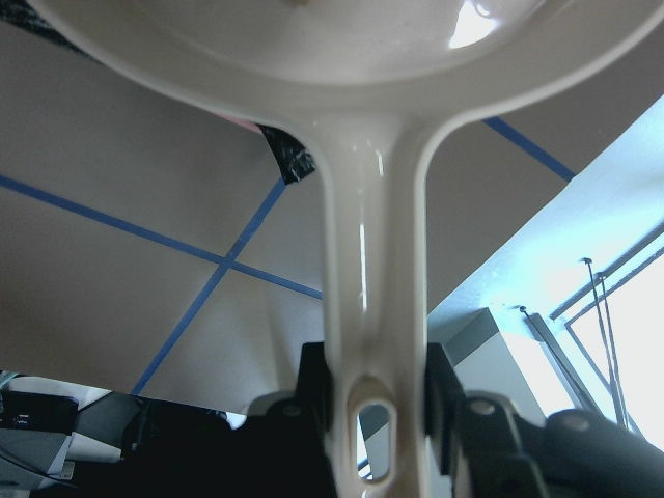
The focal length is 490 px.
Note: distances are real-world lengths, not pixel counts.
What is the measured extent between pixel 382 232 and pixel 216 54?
0.097 m

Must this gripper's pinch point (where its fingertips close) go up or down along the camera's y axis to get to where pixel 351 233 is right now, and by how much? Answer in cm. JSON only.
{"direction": "up", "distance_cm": 4.3}

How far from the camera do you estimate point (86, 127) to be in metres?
0.350

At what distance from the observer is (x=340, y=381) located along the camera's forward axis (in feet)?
0.484

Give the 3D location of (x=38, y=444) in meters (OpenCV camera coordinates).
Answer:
(-0.402, 0.262, 0.642)

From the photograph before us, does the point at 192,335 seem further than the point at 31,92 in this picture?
Yes

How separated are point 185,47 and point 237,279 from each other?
12.49 inches

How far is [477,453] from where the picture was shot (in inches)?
3.43

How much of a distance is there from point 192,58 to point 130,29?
23 millimetres

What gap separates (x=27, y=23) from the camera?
0.208 metres

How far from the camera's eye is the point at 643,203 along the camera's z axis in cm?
148.0

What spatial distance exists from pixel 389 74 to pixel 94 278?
36.3 cm

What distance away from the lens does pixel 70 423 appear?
65.2cm

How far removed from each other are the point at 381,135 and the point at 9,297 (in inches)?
17.09

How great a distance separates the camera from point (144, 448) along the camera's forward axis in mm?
97

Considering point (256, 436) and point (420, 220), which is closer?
point (256, 436)

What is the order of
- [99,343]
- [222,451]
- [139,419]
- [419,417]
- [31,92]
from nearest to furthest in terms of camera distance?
[222,451], [419,417], [31,92], [99,343], [139,419]

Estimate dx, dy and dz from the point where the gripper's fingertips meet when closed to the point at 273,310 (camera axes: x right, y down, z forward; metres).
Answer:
(-0.083, 0.028, 0.353)

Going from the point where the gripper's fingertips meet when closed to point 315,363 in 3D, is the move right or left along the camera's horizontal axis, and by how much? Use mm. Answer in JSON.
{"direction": "left", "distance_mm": 19}

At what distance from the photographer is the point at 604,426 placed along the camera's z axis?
102 millimetres

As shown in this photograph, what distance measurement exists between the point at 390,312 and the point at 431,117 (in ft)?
0.203

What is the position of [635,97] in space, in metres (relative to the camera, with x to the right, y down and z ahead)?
(0.250, -0.128, 0.410)

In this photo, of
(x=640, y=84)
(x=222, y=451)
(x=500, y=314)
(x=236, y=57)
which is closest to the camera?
(x=222, y=451)

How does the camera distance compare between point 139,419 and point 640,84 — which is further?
point 139,419

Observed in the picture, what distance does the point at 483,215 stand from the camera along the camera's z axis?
1.543ft

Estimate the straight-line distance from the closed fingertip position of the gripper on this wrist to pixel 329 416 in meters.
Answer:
0.025

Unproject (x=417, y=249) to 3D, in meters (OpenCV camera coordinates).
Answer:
(0.023, 0.001, 0.145)
